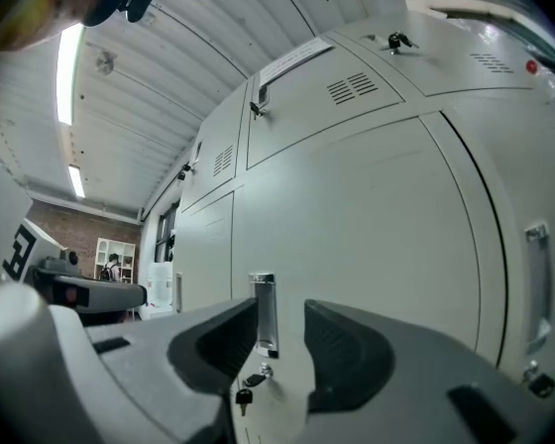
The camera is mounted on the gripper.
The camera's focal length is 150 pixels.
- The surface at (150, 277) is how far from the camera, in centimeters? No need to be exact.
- 117 centimeters
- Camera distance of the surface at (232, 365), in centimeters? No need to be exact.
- 6 centimeters
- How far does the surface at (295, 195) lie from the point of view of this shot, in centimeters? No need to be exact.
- 18 centimeters
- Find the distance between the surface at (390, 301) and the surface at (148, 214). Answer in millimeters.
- 4499 millimeters
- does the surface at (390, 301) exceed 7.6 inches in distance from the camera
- nope
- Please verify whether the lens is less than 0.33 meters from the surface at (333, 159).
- yep
